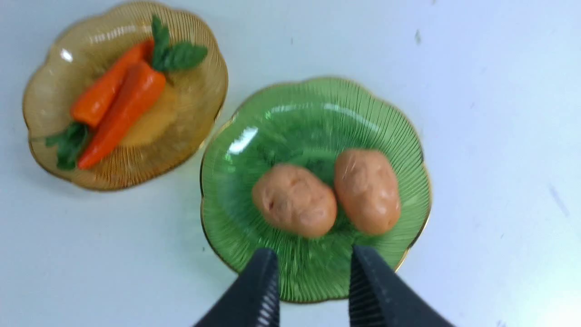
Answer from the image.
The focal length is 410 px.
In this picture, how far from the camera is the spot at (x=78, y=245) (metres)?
That's 0.465 metres.

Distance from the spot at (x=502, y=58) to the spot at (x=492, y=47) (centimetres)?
Somewhere around 1.7 centimetres.

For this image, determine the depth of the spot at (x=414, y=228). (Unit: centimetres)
It's roughly 40.5 centimetres from the lens.

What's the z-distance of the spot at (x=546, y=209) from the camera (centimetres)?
About 43.5 centimetres.

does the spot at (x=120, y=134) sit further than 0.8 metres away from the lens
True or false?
false

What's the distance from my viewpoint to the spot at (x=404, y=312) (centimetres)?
Estimated at 8.0 centimetres.

